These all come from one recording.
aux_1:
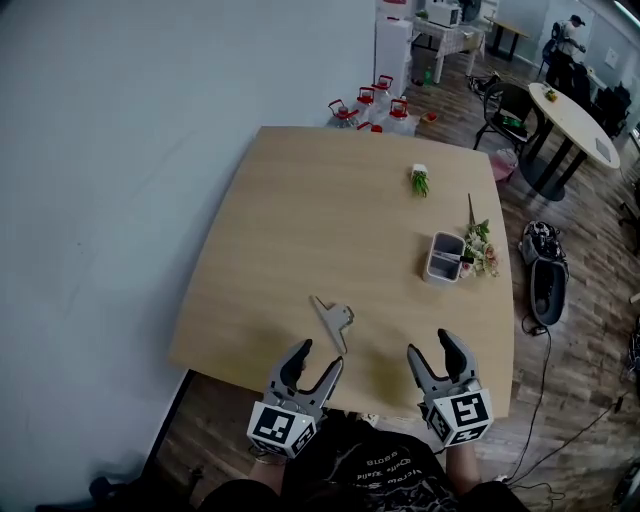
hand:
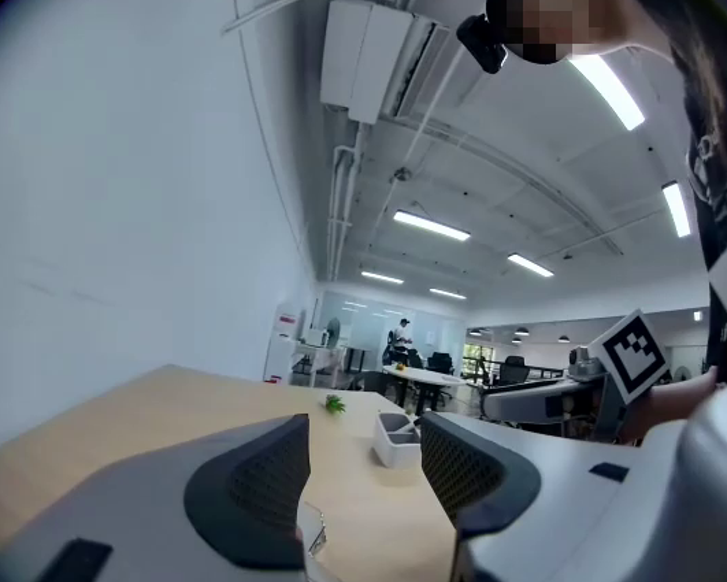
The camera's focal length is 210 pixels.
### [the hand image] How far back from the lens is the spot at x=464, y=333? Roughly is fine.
Roughly 504 cm.

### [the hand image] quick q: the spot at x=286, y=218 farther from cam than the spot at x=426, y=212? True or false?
False.

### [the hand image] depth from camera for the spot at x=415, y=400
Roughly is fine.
Roughly 377 cm.

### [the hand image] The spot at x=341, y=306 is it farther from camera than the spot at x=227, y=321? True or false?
True.

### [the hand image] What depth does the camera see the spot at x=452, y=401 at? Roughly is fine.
Roughly 380 cm.

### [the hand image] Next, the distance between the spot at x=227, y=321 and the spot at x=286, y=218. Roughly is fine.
Roughly 138 cm.

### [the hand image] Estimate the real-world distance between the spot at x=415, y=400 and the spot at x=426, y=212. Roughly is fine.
Roughly 382 cm.

